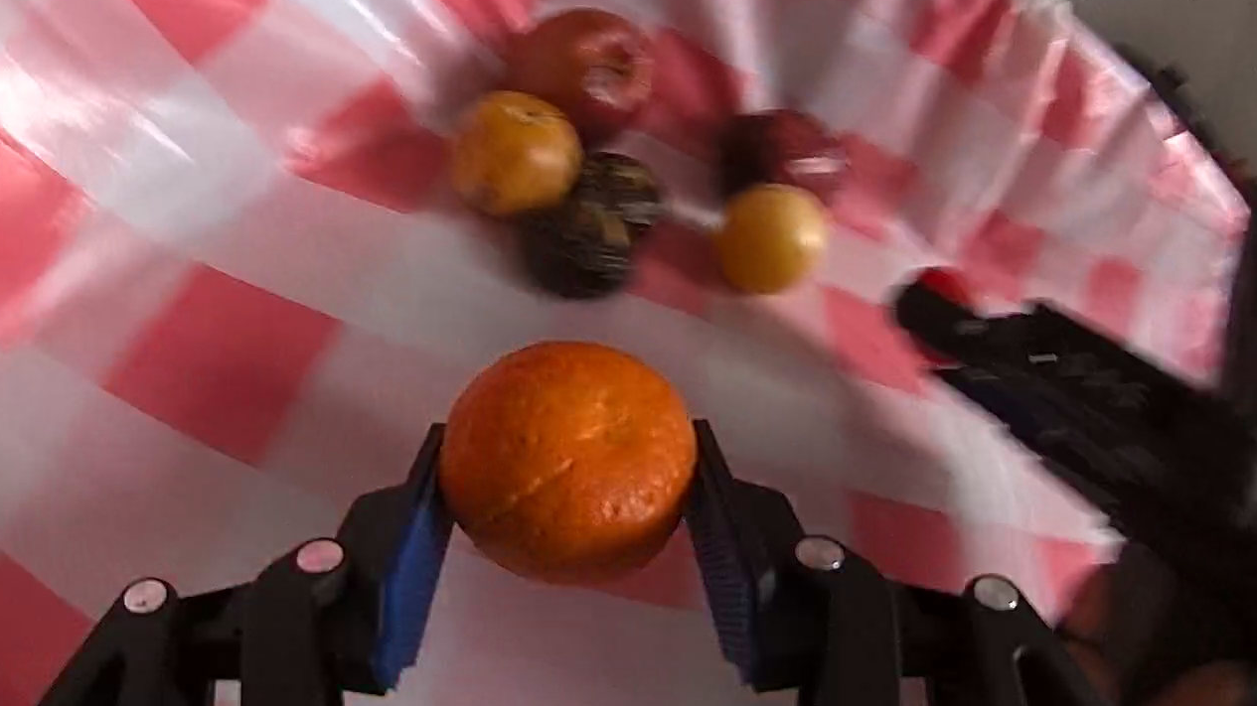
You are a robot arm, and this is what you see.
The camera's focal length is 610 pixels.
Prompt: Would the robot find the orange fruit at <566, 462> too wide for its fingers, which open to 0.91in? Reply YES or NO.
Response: YES

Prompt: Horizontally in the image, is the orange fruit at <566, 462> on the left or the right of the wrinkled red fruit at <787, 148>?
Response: left

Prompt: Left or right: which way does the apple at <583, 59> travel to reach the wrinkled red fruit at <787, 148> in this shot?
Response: right

